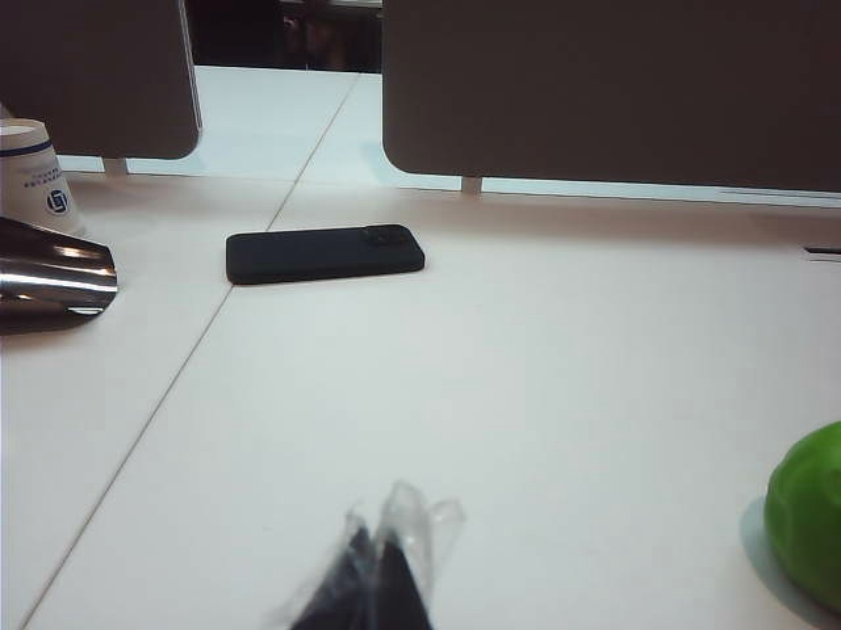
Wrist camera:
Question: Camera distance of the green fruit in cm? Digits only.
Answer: 24.0

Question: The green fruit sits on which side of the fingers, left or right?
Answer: right

